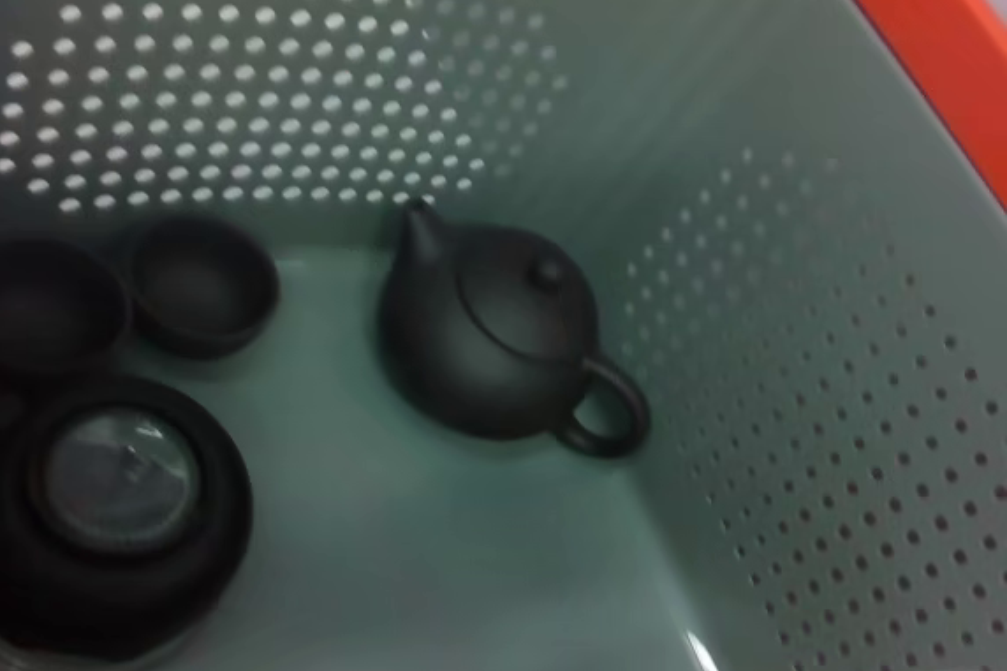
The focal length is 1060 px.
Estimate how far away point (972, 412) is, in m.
0.287
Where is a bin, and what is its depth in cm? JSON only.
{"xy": [323, 92], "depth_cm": 32.0}
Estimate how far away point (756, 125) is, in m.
0.328
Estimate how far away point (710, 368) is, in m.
0.358
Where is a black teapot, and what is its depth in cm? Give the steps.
Location: (497, 330)
Opposite edges: (381, 299), (617, 366)
Size in the image = √((617 − 381)² + (366 − 299)²) = 245 px
True size ≈ 8.5 cm
Distance from the camera = focal length × true size / size in the image = 1060 × 8.5 / 245 = 36.8 cm
